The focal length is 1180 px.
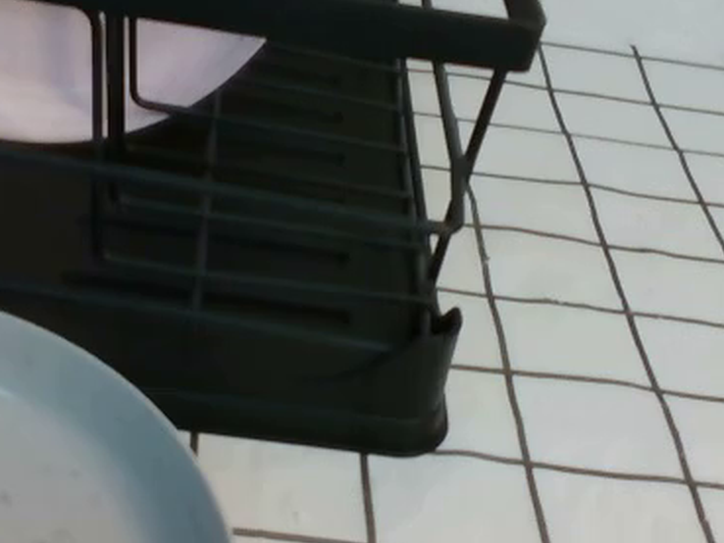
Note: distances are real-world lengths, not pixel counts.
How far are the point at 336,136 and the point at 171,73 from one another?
0.208 ft

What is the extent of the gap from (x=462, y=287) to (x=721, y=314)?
92 mm

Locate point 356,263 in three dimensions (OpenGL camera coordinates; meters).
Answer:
(-0.002, 0.003, -0.379)

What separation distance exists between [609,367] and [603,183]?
111 mm

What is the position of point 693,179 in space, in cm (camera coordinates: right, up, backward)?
(13.2, 3.7, -49.7)

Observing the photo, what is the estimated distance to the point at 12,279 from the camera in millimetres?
329

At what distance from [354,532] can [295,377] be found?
46 millimetres

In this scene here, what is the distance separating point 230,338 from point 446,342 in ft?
0.195

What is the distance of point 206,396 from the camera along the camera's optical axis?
12.94 inches

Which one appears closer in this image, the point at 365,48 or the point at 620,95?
the point at 365,48

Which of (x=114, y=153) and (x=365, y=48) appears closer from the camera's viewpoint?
(x=365, y=48)

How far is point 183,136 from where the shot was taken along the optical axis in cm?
41.9

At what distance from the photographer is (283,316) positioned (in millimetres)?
350

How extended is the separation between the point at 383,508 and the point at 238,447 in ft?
0.143

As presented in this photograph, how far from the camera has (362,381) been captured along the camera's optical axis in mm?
329

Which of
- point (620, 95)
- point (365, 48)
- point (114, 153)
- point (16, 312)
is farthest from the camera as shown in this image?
point (620, 95)

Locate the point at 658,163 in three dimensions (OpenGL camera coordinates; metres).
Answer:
(0.120, 0.043, -0.502)

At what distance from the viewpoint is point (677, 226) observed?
46.7 cm

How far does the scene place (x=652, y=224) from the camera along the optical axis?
0.465 meters

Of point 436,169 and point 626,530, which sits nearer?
point 626,530

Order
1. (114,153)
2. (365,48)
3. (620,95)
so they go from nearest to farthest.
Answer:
(365,48) → (114,153) → (620,95)

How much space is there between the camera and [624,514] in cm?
34.3

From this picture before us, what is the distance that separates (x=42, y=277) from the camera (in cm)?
34.0
